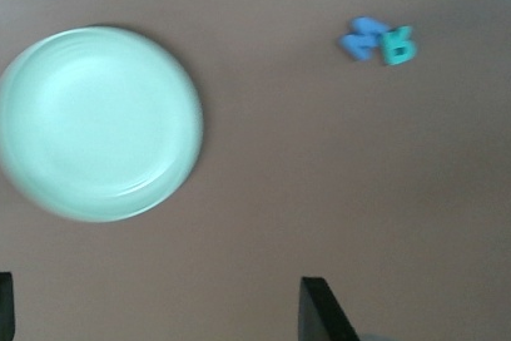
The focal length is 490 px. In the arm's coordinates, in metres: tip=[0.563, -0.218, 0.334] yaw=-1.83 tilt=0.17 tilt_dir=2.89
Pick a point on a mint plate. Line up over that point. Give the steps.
Mint plate: pixel (97, 120)
Going straight down, the gripper lands at: (176, 93)
Gap right in the image ≈ -0.083 m
Gap up in the image ≈ -0.028 m
Image right, in the arm's axes = (cos(yaw), sin(yaw)) = (cos(-1.83), sin(-1.83)) = (-0.256, -0.967)
Image up, in the arm's axes = (-sin(yaw), cos(yaw)) = (0.967, -0.256)
Move = gap right × image right + gap up × image up = -0.083 × (-0.256, -0.967) + (-0.028) × (0.967, -0.256) = (-0.006, 0.087) m
Target = tip + move = (0.563, -0.218) + (-0.006, 0.087) = (0.557, -0.131) m
Distance to move = √((-0.006)² + 0.087²) = 0.087 m
Lined up to begin with (within 0.02 m)? 0.087 ≥ 0.02, so no
